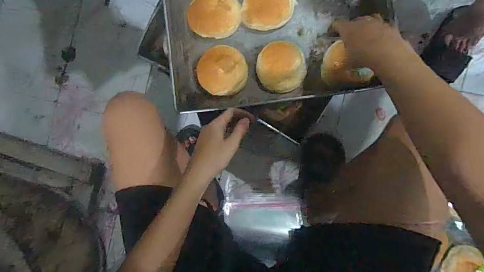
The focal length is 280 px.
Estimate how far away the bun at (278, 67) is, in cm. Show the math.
Opposite edges: (281, 40), (281, 94)
Physical size ≈ 10.6 cm
Apparent size = 94 - 40 = 54 px
Distance = focal length * physical size / apparent size = 280 * 10.6 / 54 = 55.0 cm
